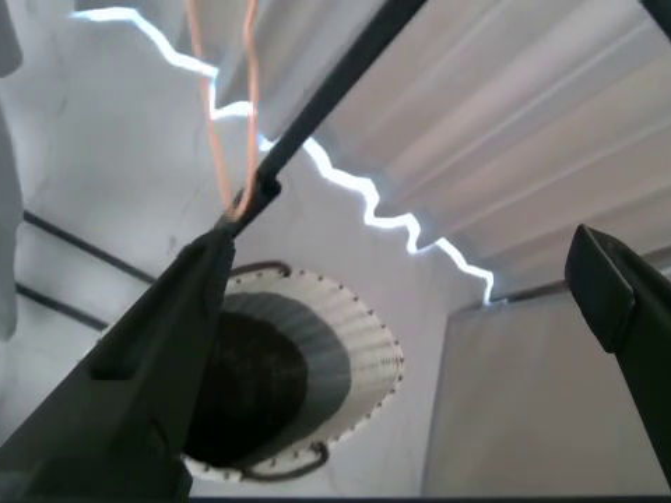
Q1. If I'm looking through this camera, how far away is the spot at <276, 63>?
[a] 572 centimeters
[b] 122 centimeters
[c] 342 centimeters
[d] 204 centimeters
A1. [b] 122 centimeters

Q2. Now find how far the spot at <417, 281> is from the spot at <555, 164>.
[a] 64 centimeters
[b] 125 centimeters
A2. [a] 64 centimeters

Q3. Estimate the camera's range to the spot at <555, 164>.
[a] 239 centimeters
[b] 963 centimeters
[c] 480 centimeters
[d] 119 centimeters
A3. [d] 119 centimeters

